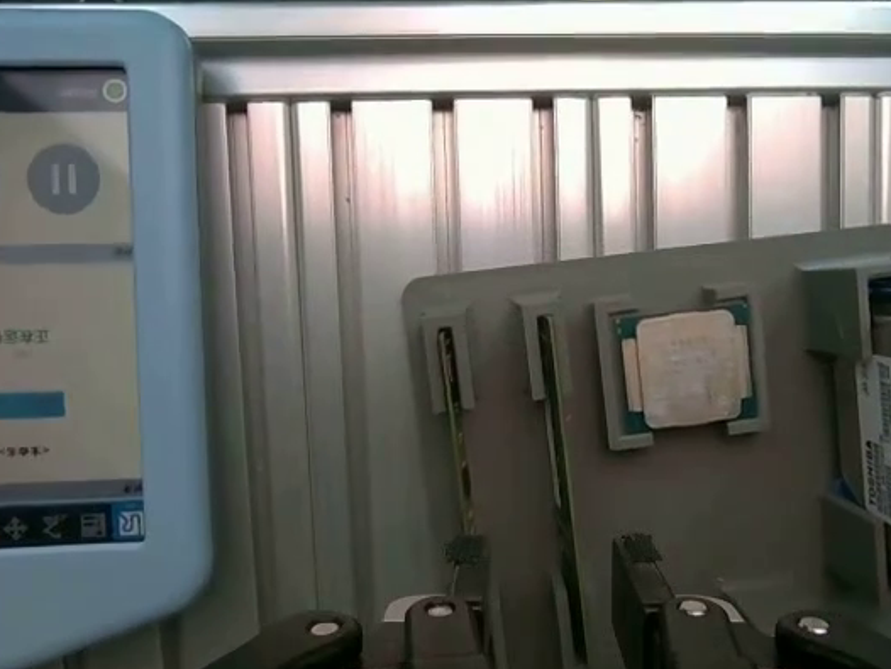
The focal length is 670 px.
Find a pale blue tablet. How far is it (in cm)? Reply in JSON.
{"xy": [92, 439], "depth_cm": 22.9}
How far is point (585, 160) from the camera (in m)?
0.269
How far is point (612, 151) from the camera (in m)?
0.269
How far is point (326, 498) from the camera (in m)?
0.269
